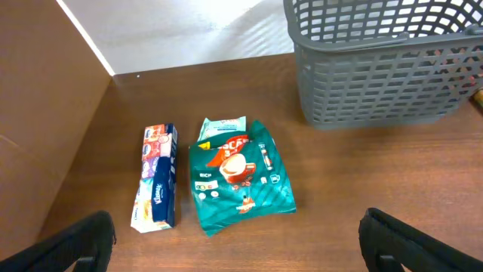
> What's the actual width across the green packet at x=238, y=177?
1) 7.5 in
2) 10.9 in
1
